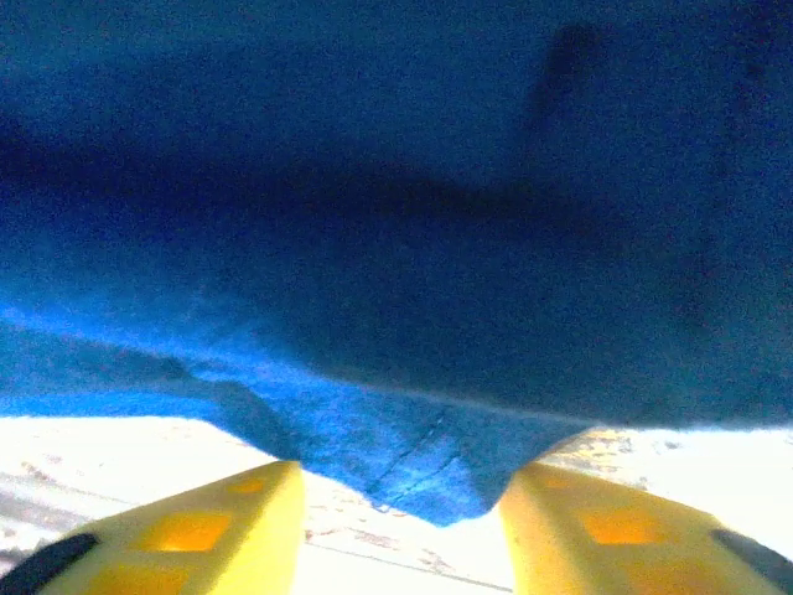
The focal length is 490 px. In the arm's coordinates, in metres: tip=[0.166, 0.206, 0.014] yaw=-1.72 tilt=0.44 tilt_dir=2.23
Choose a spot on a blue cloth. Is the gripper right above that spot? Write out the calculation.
Blue cloth: pixel (405, 242)
Going straight down, the gripper lands at: (405, 474)
Error right in the image ≈ -0.003 m
Error up in the image ≈ 0.046 m
Image right, in the arm's axes = (cos(yaw), sin(yaw)) = (cos(-1.72), sin(-1.72)) = (-0.149, -0.989)
Image up, in the arm's axes = (-sin(yaw), cos(yaw)) = (0.989, -0.149)
Move = error right × image right + error up × image up = -0.003 × (-0.149, -0.989) + 0.046 × (0.989, -0.149) = (0.046, -0.004) m
Goal = tip + move = (0.166, 0.206) + (0.046, -0.004) = (0.212, 0.202) m
Length of the move = √(0.046² + (-0.004)²) = 0.046 m
Lined up (within 0.02 m)? 0.046 ≥ 0.02, so no
